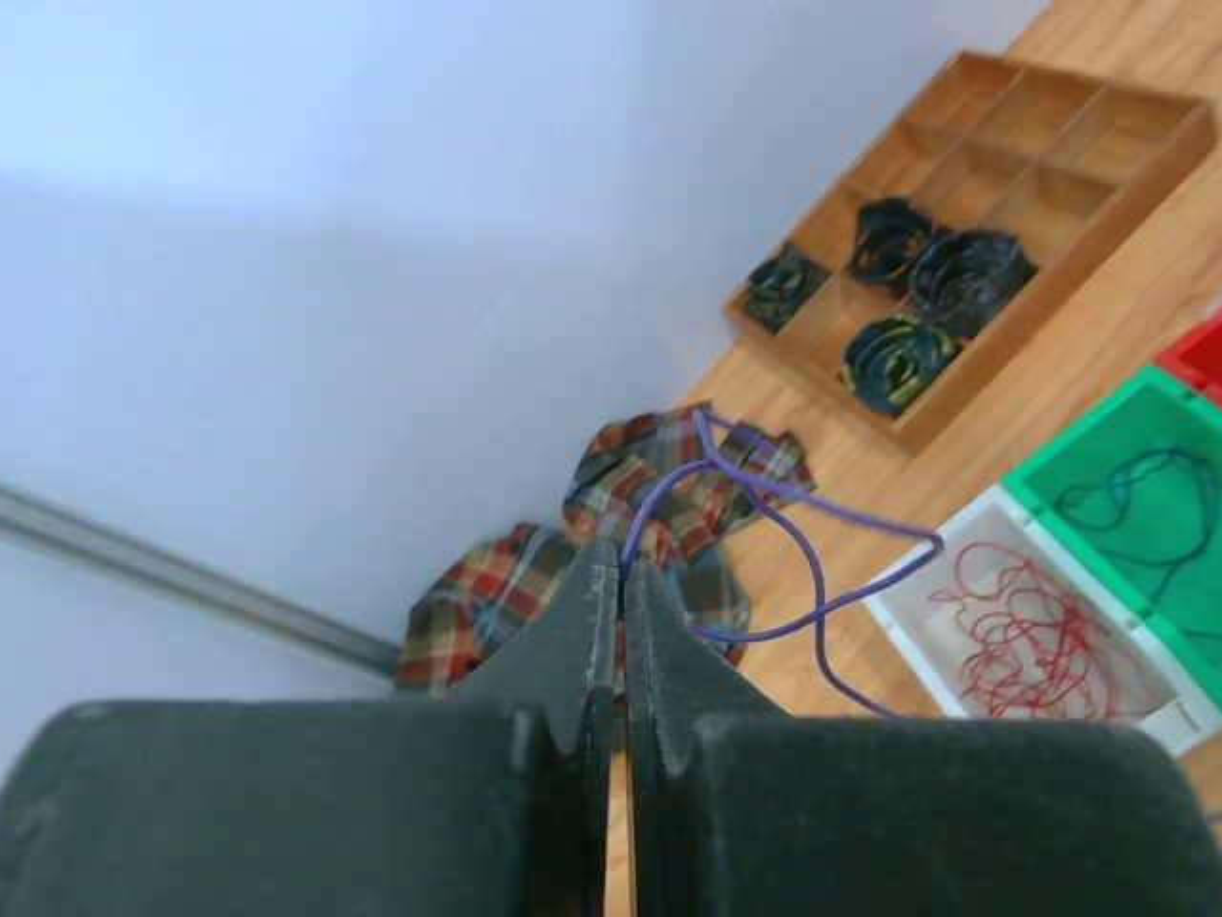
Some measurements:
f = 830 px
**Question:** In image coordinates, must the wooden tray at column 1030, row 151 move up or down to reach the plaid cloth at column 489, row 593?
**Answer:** down

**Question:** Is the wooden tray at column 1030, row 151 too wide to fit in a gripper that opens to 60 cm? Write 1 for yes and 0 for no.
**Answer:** 0

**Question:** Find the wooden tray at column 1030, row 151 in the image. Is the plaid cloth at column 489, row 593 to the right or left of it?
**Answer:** left

